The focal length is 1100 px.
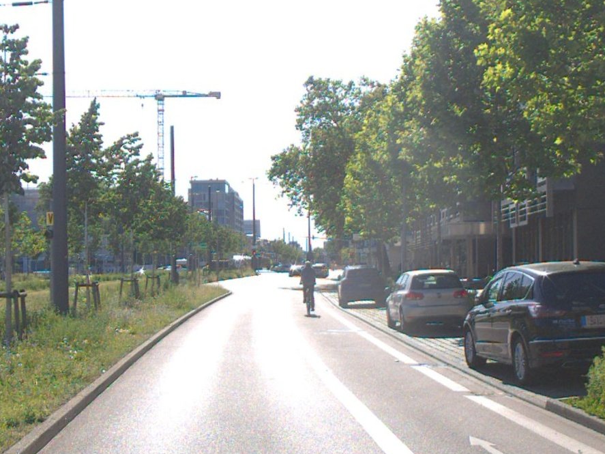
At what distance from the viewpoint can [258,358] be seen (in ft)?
63.4

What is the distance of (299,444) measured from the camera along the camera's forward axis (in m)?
9.95

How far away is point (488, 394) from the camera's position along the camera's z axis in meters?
14.8

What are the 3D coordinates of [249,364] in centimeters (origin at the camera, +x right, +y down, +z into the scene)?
(-88, 217, 1817)

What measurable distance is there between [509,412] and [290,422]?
288cm

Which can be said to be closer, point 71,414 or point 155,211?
point 71,414

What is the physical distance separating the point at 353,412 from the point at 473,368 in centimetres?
604

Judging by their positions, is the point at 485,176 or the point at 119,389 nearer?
the point at 119,389

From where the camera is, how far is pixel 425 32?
1214 inches

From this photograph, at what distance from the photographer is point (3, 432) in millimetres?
9282

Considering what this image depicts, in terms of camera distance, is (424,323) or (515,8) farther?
(424,323)

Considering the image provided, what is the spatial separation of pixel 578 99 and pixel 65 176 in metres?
15.3

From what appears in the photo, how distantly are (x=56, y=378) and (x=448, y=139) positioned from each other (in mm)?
17311

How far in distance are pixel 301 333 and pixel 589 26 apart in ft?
34.9

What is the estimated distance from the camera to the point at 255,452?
30.8ft

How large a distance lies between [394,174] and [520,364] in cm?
2562

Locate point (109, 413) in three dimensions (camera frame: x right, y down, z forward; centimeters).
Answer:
(-209, 192, 1177)

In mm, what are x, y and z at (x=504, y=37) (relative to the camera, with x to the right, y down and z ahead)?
(3485, -3106, 19400)

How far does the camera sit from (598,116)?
1860 cm

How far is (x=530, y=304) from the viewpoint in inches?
616

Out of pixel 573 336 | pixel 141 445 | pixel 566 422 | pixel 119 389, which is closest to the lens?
pixel 141 445

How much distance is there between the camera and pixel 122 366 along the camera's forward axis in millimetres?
16004

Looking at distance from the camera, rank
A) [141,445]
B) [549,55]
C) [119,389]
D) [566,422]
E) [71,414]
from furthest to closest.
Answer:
1. [549,55]
2. [119,389]
3. [566,422]
4. [71,414]
5. [141,445]
